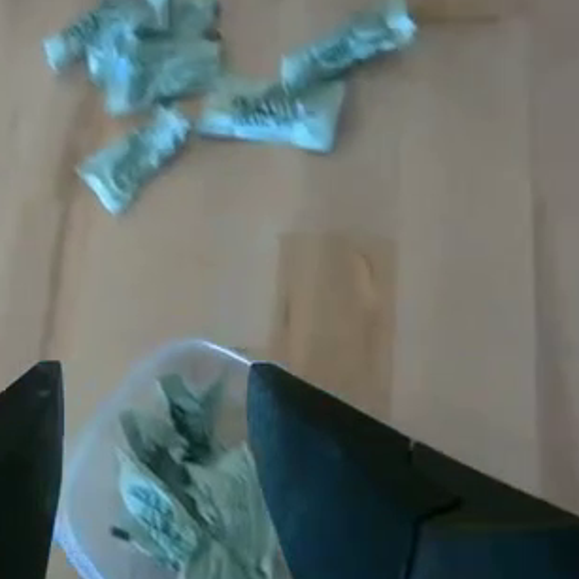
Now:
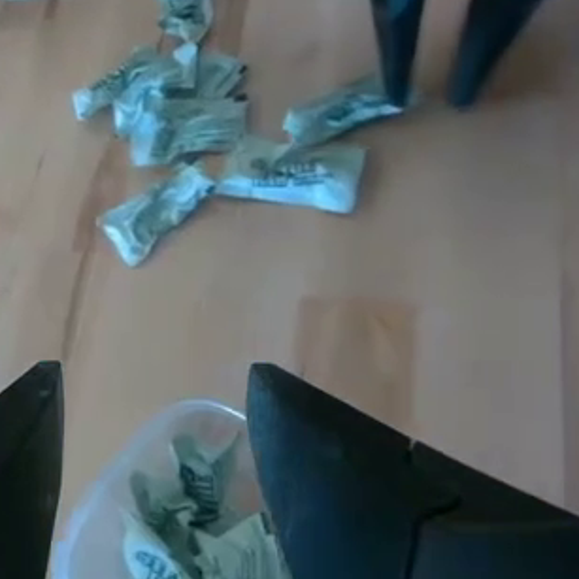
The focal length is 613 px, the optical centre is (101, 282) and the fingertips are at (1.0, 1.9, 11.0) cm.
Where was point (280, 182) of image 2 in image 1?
[261, 121]
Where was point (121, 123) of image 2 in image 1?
[96, 70]
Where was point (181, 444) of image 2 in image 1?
[170, 383]
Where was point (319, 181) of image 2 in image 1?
[299, 120]
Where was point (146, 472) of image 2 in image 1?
[136, 411]
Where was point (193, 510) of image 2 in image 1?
[185, 446]
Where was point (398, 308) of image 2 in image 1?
[380, 242]
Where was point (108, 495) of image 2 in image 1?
[101, 434]
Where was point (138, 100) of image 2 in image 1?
[112, 45]
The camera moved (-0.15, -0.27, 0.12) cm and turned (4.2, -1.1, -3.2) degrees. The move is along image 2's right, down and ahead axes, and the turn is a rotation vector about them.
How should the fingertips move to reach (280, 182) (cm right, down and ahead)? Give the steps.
Same point in image 1: (261, 121)
Lens distortion: small
Corrected for the turn = (261, 121) rotated by (-4.2, 1.1, 3.2) degrees = (278, 177)
Shift in y = 177 - 182 = -5 px, too small to triangulate
Estimated depth ≈ 26.2 cm
Right of the camera = (x - centre x) * depth / focal length = (280 - 101) * 26.2 / 613 = 7.7 cm
Down from the camera = (y - centre y) * depth / focal length = (182 - 282) * 26.2 / 613 = -4.3 cm
Offset = (right, down, depth) - fingertips = (7.7, -4.3, 26.2) - (1.0, 1.9, 11.0) = (6.7, -6.2, 15.2) cm
Between the fingers? no
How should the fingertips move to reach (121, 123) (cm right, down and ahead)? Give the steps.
Same point in image 1: (96, 70)
Lens distortion: small
Corrected for the turn = (96, 70) rotated by (-4.2, 1.1, 3.2) degrees = (118, 119)
Shift in y = 119 - 123 = -4 px, too small to triangulate
Estimated depth ≈ 30.8 cm
Right of the camera = (x - centre x) * depth / focal length = (121 - 101) * 30.8 / 613 = 1.0 cm
Down from the camera = (y - centre y) * depth / focal length = (123 - 282) * 30.8 / 613 = -8.0 cm
Offset = (right, down, depth) - fingertips = (1.0, -8.0, 30.8) - (1.0, 1.9, 11.0) = (0.0, -9.9, 19.8) cm
Between the fingers? no
